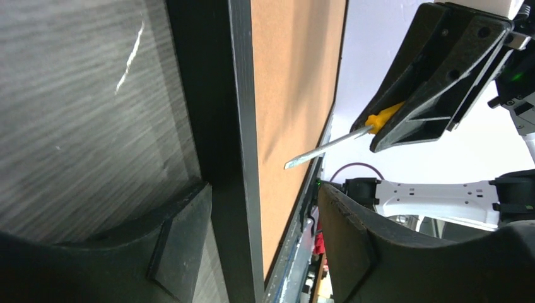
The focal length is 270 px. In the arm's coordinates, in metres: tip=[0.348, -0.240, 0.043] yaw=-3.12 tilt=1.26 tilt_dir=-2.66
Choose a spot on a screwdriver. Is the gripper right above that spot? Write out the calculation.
Screwdriver: at (376, 121)
Where the gripper would land: (253, 184)
Error right in the image ≈ 0.112 m
Error up in the image ≈ 0.008 m
Image right, in the arm's axes = (cos(yaw), sin(yaw)) = (cos(-3.12), sin(-3.12)) = (-1.000, -0.022)
Image up, in the arm's axes = (-sin(yaw), cos(yaw)) = (0.022, -1.000)
Move = error right × image right + error up × image up = 0.112 × (-1.000, -0.022) + 0.008 × (0.022, -1.000) = (-0.112, -0.010) m
Goal = tip + move = (0.348, -0.240) + (-0.112, -0.010) = (0.236, -0.250) m
Distance to move = √((-0.112)² + (-0.010)²) = 0.112 m
Lined up (within 0.02 m)? 0.112 ≥ 0.02, so no
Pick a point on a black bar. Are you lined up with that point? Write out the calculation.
Black bar: at (211, 22)
Where the gripper would land: (253, 184)
Error right in the image ≈ -0.026 m
Error up in the image ≈ 0.081 m
Image right, in the arm's axes = (cos(yaw), sin(yaw)) = (cos(-3.12), sin(-3.12)) = (-1.000, -0.022)
Image up, in the arm's axes = (-sin(yaw), cos(yaw)) = (0.022, -1.000)
Move = error right × image right + error up × image up = -0.026 × (-1.000, -0.022) + 0.081 × (0.022, -1.000) = (0.028, -0.080) m
Goal = tip + move = (0.348, -0.240) + (0.028, -0.080) = (0.376, -0.320) m
Distance to move = √(0.028² + (-0.080)²) = 0.085 m
Lined up (within 0.02 m)? 0.085 ≥ 0.02, so no
